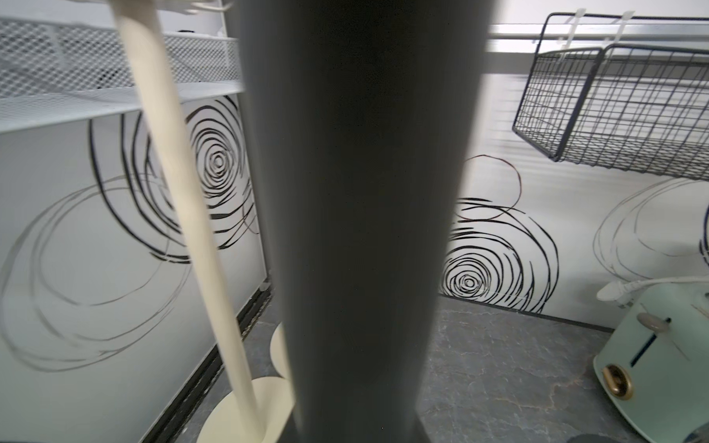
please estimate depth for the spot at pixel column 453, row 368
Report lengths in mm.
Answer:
About 407 millimeters
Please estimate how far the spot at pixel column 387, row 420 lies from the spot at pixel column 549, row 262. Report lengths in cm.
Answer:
About 55.5 centimeters
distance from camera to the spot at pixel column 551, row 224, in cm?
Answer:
About 46.6 centimeters
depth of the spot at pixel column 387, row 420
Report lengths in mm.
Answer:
About 67 millimeters
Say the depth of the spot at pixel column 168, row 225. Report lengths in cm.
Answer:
About 35.5 centimeters
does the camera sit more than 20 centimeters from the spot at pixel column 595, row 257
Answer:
Yes
